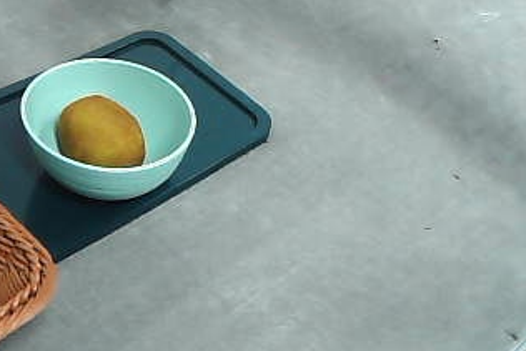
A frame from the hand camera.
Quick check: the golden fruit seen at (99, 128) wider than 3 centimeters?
yes
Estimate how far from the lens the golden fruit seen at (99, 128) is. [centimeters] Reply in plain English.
Roughly 52.9 centimeters.
